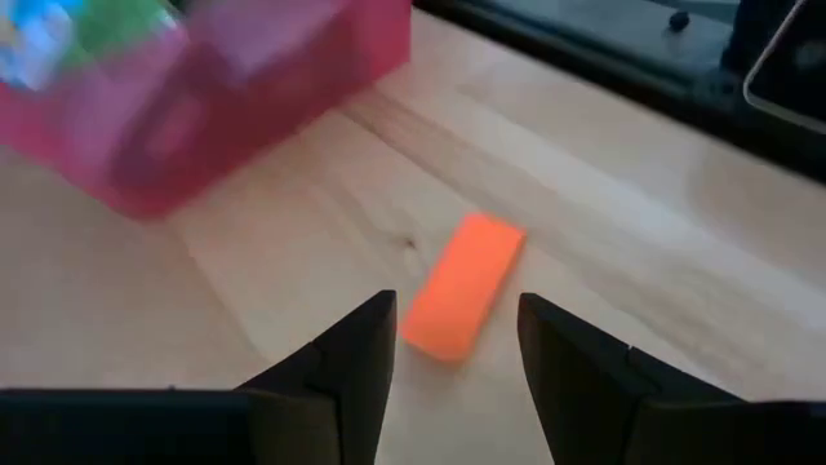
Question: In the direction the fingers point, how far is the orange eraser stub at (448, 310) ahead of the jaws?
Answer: 1.9 centimeters

